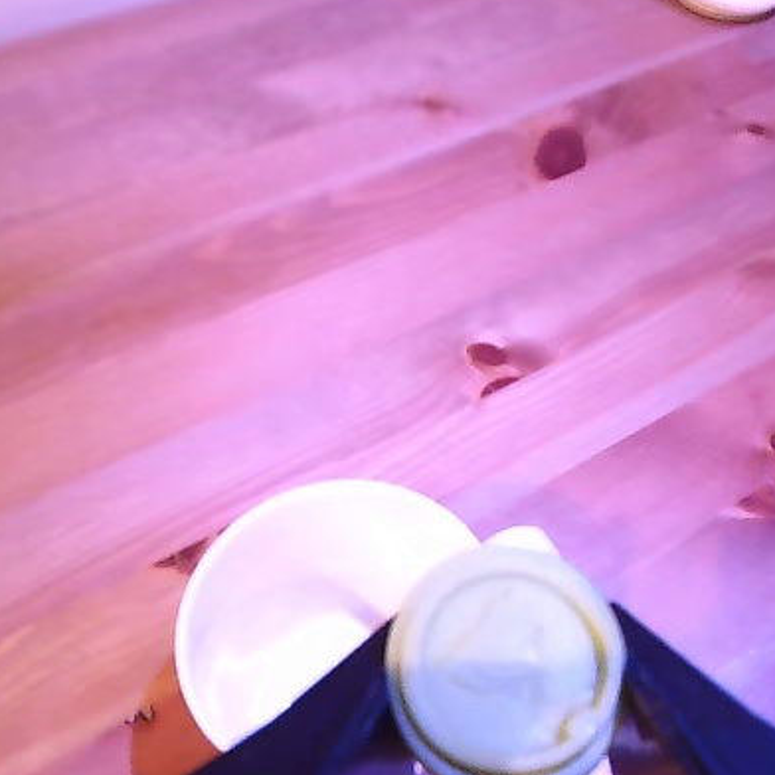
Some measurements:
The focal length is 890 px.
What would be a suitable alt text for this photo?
A gripper holds a pale round-topped object beside a white cup on a knotty wooden surface.
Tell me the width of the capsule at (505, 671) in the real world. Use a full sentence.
The breadth of the capsule at (505, 671) is about 30 mm.
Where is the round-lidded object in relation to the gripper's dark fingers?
Between them
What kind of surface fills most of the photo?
Wooden planks with knots
